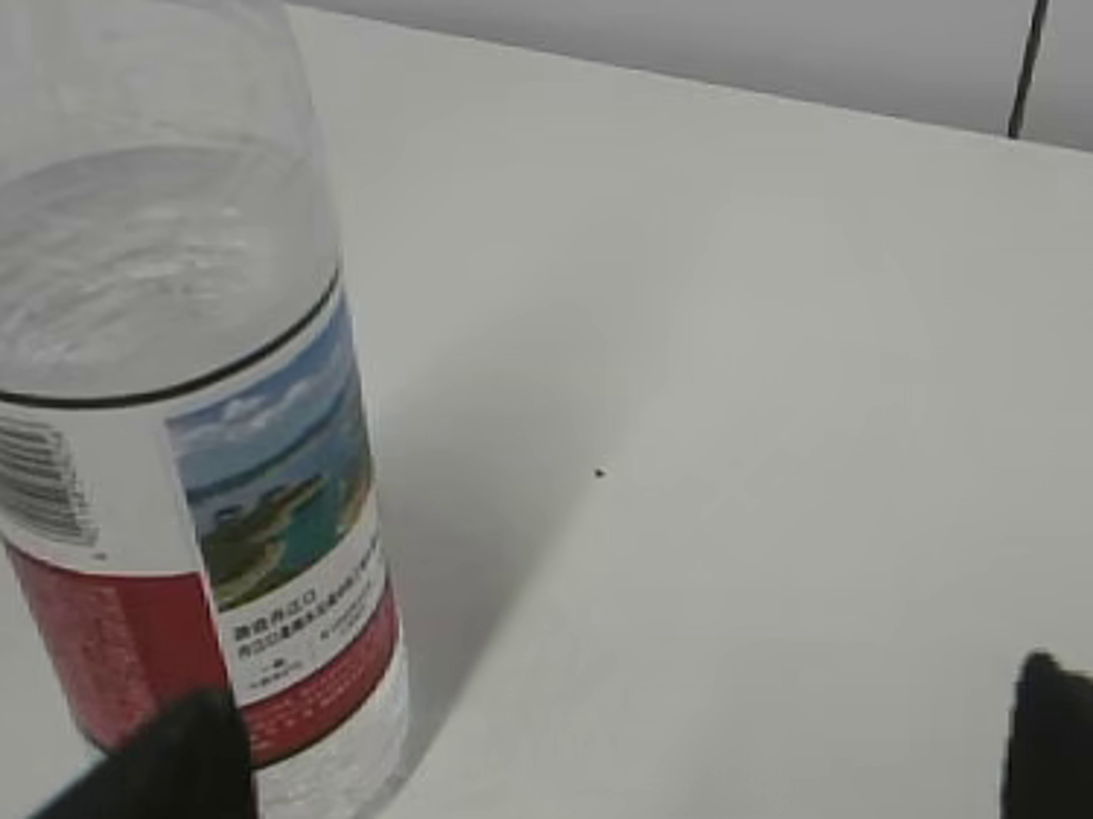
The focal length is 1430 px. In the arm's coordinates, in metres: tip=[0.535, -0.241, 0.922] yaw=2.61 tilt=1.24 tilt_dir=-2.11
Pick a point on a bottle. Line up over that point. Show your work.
Bottle: pixel (144, 348)
Spot straight below the gripper: below the picture
Gap right in the picture ≈ -0.068 m
Gap up in the picture ≈ 0.096 m
Picture right, in the arm's axes = (cos(yaw), sin(yaw)) = (cos(2.61), sin(2.61)) = (-0.862, 0.507)
Picture up, in the arm's axes = (-sin(yaw), cos(yaw)) = (-0.507, -0.862)
Move = gap right * picture right + gap up * picture up = -0.068 * (-0.862, 0.507) + 0.096 * (-0.507, -0.862) = (0.010, -0.117) m
New position = tip + move = (0.535, -0.241) + (0.010, -0.117) = (0.545, -0.358) m
Length of the move = sqrt(0.010^2 + (-0.117)^2) = 0.117 m
Lined up before the move (within 0.02 m)? 0.117 >= 0.02, so no
